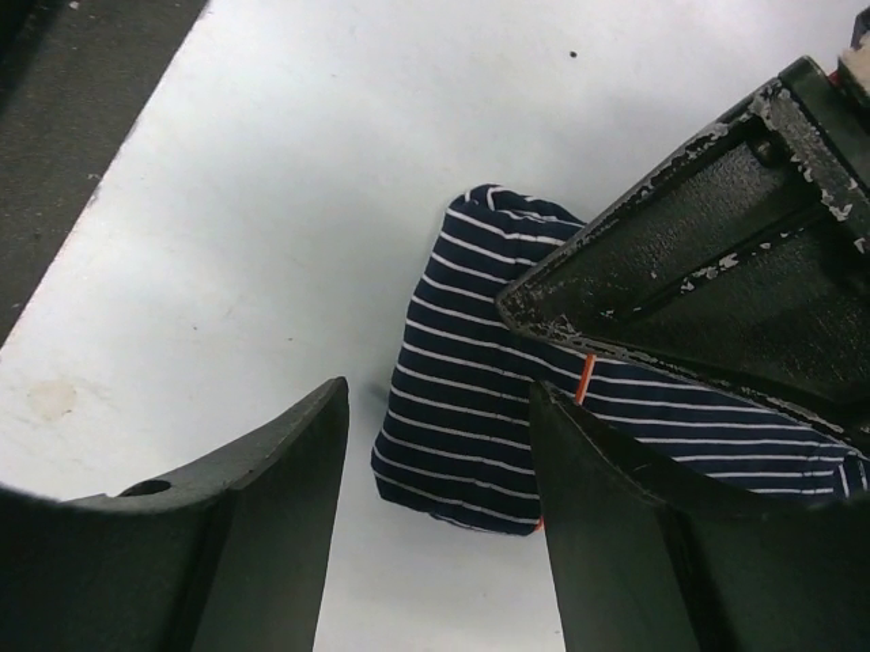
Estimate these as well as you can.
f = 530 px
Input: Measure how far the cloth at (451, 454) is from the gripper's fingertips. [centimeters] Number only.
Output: 2.5
